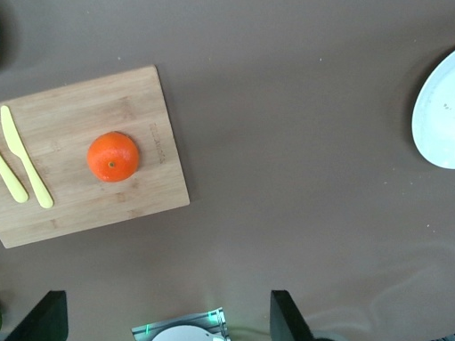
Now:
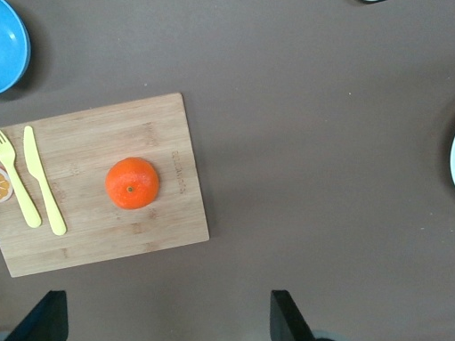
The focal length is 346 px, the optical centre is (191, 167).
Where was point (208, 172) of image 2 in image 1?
[186, 141]
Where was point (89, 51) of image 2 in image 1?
[58, 25]
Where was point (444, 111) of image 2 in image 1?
[409, 73]
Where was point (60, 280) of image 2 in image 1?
[52, 248]
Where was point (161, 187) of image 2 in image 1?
[141, 158]
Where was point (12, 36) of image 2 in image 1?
out of view
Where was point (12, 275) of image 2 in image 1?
[6, 246]
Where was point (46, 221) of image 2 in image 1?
[33, 195]
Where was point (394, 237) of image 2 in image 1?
[359, 191]
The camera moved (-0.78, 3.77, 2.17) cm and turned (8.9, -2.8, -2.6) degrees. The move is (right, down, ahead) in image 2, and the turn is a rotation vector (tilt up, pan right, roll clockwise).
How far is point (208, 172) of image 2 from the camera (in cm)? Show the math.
In image 1: (186, 141)
Lens distortion: small
Without the rotation = (186, 141) rotated by (-8.9, 2.8, 2.6) degrees = (203, 195)
Shift in y = 195 - 172 = 23 px
Pixels from centre = 195 - 167 = 28 px
Depth = (focal length * move down - pixels from centre * move ahead) / shift = (346 * 3.77 - 28 * 2.17) / 23 = (1304.42 - 60.76) / 23 = 1243.66 / 23 = 54.1 cm
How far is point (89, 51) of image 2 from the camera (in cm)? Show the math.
In image 1: (58, 25)
Lens distortion: small
Without the rotation = (58, 25) rotated by (-8.9, 2.8, 2.6) degrees = (88, 81)
Shift in y = 81 - 51 = 30 px
Pixels from centre = 81 - 167 = -86 px
Depth = (focal length * move down - pixels from centre * move ahead) / shift = (346 * 3.77 - (-86) * 2.17) / 30 = (1304.42 - (-186.62)) / 30 = 1491.04 / 30 = 49.7 cm
